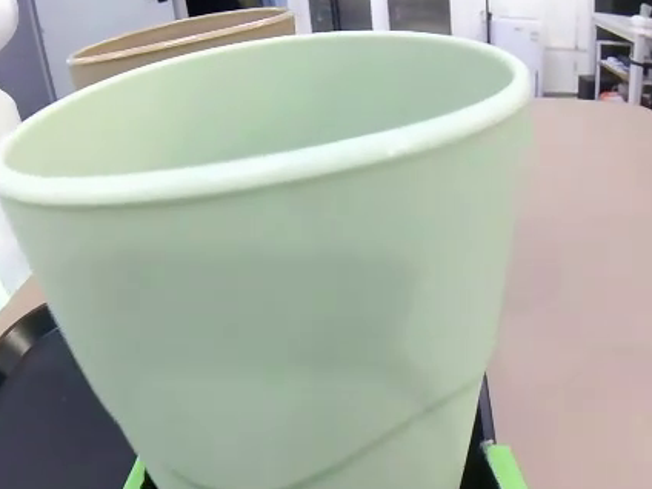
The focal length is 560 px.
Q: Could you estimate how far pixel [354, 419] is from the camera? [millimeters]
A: Looks like 69 mm.
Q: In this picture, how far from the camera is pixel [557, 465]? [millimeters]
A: Depth: 195 mm.
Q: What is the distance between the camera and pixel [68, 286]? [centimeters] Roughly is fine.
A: The depth is 6 cm.
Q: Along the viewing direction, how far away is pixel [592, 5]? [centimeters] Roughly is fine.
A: Roughly 331 cm.
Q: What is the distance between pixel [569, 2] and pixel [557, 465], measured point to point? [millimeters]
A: It's about 3918 mm.
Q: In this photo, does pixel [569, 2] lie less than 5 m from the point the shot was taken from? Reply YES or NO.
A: YES
